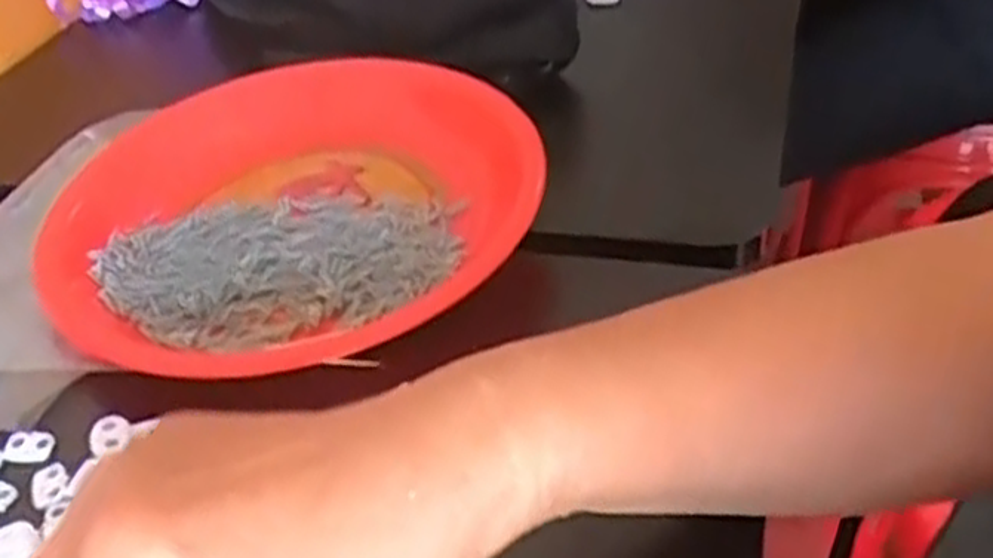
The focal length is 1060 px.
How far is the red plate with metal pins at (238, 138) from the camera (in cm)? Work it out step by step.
Endpoints: (36, 292), (543, 141)
Real size ≈ 23.9 cm
Size in pixels = √((543 − 36)² + (292 − 141)²) = 529 px
Distance from the camera = focal length × real size / size in pixels = 1060 × 23.9 / 529 = 47.9 cm
